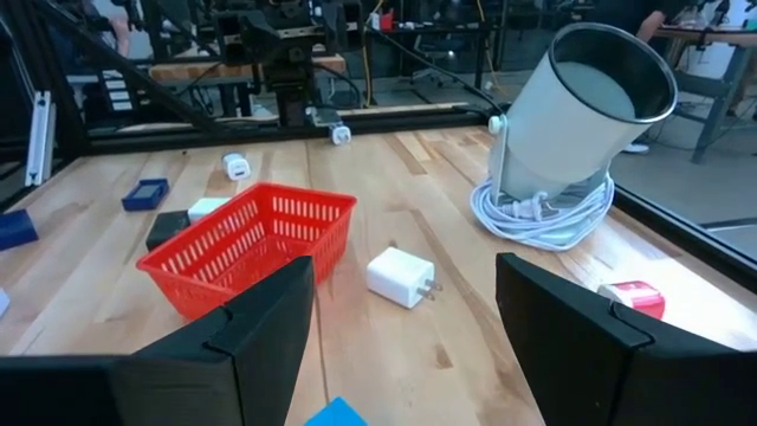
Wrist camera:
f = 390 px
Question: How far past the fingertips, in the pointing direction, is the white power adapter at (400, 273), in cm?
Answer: The white power adapter at (400, 273) is 18cm ahead.

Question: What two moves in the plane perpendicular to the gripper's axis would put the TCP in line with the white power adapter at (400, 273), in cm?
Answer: Move 1cm to the right and 10cm down.

